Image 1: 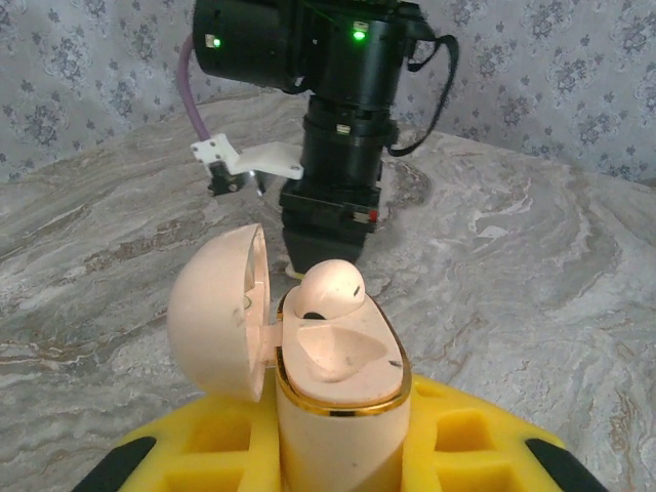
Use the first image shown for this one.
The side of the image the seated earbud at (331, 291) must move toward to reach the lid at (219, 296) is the left.
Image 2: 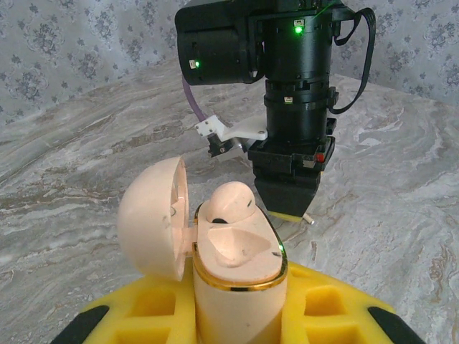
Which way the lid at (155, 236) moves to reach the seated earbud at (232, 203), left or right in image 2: right.
